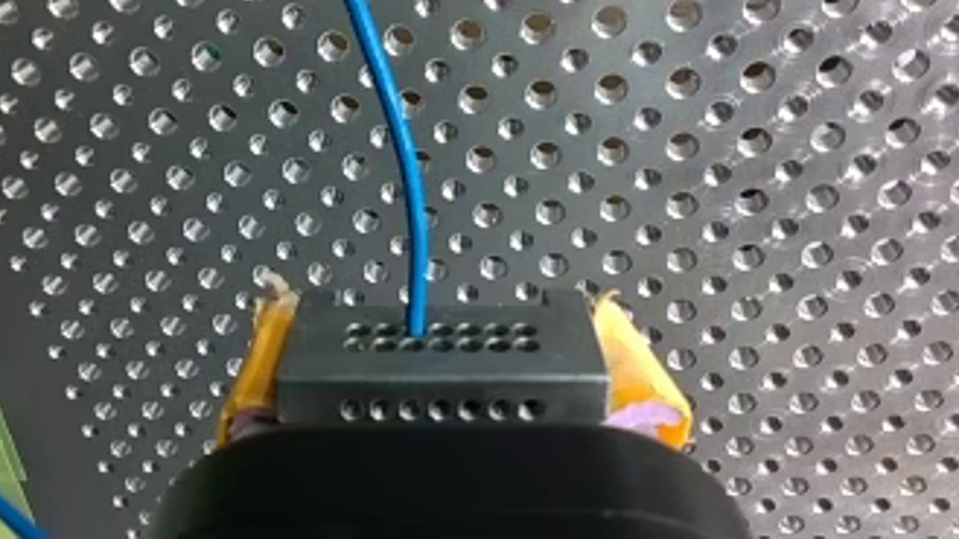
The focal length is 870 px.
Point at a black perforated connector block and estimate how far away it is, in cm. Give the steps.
Pixel: (502, 368)
Endpoints: (284, 358), (601, 358)
Size in the image = 601 - 284 = 317 px
Physical size ≈ 3.7 cm
Depth = focal length * physical size / size in the image = 870 * 3.7 / 317 = 10.2 cm
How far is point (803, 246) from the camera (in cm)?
27.4
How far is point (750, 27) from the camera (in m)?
0.24
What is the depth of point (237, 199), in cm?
29.2
